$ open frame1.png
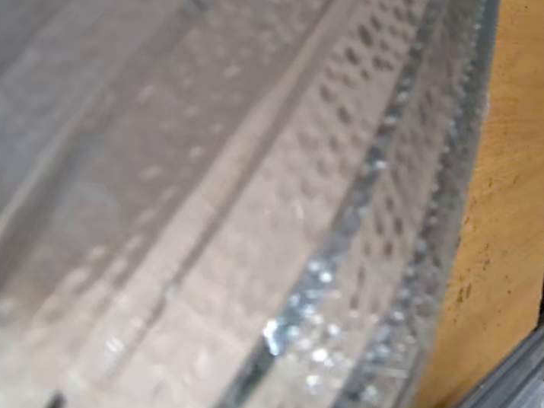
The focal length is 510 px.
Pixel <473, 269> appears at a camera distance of 15.6 inches.
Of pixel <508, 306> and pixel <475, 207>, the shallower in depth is pixel <475, 207>.
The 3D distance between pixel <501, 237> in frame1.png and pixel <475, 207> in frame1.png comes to 2.6 inches.
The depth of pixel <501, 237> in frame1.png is 16.8 inches.
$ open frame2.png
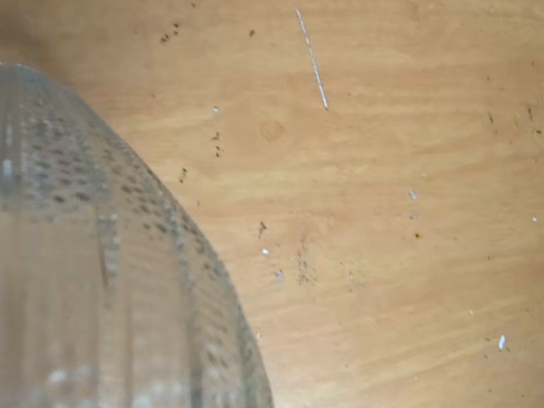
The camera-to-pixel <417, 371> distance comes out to 12.6 inches.
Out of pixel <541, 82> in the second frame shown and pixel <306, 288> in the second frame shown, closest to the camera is pixel <306, 288> in the second frame shown.
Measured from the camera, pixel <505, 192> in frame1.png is 16.5 inches away.
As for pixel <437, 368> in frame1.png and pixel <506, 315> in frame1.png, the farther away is pixel <506, 315> in frame1.png.
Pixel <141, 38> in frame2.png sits 9.3 inches from the camera.
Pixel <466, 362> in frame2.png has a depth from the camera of 13.2 inches.
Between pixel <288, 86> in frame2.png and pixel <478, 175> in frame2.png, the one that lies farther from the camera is pixel <478, 175> in frame2.png.
